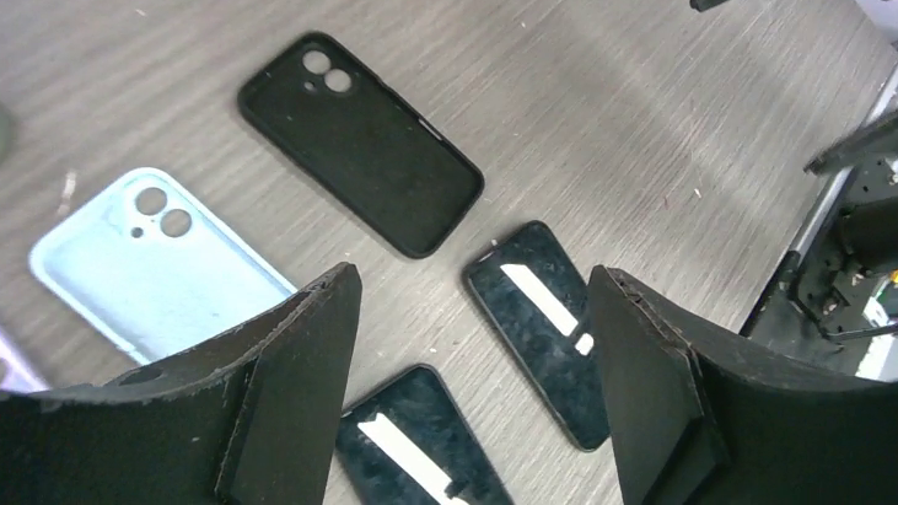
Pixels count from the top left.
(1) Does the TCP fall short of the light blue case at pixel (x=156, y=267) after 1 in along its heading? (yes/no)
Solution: Yes
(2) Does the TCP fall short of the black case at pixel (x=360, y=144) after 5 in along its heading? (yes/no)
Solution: Yes
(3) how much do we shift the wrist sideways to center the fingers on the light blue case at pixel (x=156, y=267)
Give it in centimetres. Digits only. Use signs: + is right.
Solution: -17.5
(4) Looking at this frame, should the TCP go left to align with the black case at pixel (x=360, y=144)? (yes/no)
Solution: Yes
